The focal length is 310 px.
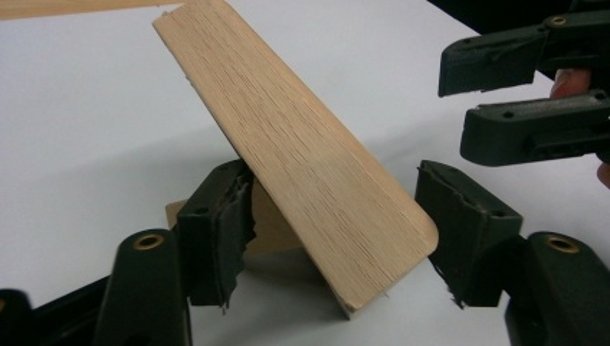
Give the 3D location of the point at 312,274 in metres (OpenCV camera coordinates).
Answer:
(0.005, 0.059, 0.183)

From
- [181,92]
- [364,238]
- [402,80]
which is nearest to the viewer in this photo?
[364,238]

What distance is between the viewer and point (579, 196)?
0.918 feet

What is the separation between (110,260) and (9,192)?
7.5 centimetres

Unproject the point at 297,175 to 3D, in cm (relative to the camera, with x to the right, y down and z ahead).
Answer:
(-0.2, 0.0, 7.2)

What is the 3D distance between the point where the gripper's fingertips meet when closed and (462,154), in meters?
0.054

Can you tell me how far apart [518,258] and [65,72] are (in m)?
0.311

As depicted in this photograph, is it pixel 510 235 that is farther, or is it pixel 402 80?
pixel 402 80

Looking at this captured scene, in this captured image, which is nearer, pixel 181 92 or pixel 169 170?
pixel 169 170

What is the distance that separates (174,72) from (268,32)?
124 mm

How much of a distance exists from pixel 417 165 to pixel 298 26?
0.222 meters

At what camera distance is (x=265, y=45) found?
0.106 metres

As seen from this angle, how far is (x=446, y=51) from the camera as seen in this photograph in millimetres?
129

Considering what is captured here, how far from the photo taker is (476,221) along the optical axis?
2.77 inches

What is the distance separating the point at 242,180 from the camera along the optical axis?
3.33 inches

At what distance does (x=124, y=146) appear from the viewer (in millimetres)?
212

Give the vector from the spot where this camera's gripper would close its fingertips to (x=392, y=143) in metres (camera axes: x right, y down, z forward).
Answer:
(0.066, -0.033, 0.157)

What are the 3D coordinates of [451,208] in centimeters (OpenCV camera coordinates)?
(3.7, 0.9, 7.9)

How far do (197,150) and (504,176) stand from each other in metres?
0.259

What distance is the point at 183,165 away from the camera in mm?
213

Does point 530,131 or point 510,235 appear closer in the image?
point 510,235

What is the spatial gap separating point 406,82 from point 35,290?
342 millimetres

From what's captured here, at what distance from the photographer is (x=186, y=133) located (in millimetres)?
231

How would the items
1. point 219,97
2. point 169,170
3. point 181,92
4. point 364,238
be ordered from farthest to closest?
1. point 181,92
2. point 169,170
3. point 219,97
4. point 364,238

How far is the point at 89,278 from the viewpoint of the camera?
0.518 feet

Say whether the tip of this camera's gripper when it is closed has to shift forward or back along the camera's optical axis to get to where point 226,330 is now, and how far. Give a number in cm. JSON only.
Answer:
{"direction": "forward", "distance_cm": 4.2}

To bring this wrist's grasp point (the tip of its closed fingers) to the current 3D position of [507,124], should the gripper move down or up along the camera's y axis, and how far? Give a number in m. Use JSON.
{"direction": "up", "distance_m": 0.023}
